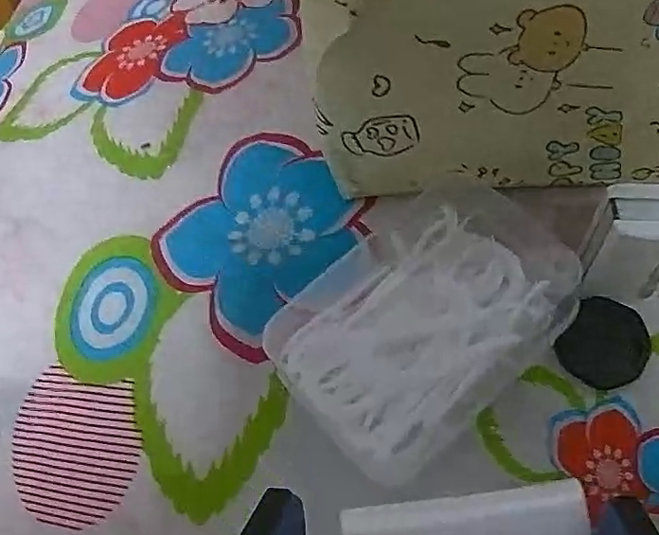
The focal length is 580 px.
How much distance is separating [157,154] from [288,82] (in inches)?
2.55

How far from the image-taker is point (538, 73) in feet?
0.49

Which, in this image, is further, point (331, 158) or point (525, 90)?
point (331, 158)

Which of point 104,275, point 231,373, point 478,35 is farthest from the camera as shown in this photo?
point 104,275

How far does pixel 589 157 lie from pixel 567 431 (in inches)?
3.66

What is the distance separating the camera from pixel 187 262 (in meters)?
0.21

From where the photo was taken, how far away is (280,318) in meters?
0.18

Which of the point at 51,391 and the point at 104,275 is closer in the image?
the point at 51,391

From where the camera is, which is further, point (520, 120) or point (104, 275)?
point (104, 275)

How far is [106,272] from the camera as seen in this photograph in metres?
0.22

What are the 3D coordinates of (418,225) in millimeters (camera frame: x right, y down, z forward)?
(28, -13, 180)

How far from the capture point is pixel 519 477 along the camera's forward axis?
15.7 centimetres

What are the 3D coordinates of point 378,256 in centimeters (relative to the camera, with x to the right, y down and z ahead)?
(1.5, -0.3, 18.0)

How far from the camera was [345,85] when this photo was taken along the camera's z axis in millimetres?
158

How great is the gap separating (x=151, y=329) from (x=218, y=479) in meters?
0.06

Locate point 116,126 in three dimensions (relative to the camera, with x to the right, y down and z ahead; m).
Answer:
(-0.101, -0.068, 0.257)

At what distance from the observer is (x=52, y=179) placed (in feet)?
0.81

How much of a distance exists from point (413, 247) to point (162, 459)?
10.5cm

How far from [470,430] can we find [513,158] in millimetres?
90

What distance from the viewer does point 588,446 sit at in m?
0.16

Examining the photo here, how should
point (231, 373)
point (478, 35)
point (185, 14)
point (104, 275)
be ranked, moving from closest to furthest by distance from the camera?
point (478, 35) < point (231, 373) < point (104, 275) < point (185, 14)

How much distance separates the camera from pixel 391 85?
157mm

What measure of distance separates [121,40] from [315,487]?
260 mm
